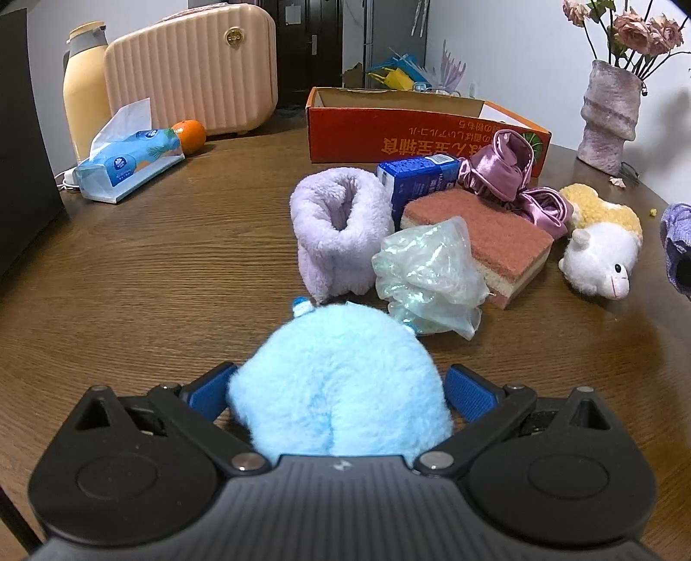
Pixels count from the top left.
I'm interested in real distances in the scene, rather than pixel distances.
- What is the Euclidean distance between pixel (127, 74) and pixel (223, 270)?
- 481mm.
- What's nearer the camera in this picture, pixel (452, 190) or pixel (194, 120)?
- Pixel (452, 190).
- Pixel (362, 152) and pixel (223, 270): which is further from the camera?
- Pixel (362, 152).
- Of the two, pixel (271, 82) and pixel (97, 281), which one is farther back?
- Pixel (271, 82).
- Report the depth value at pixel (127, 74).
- 370mm.
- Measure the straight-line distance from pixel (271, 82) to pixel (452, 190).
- 418mm.
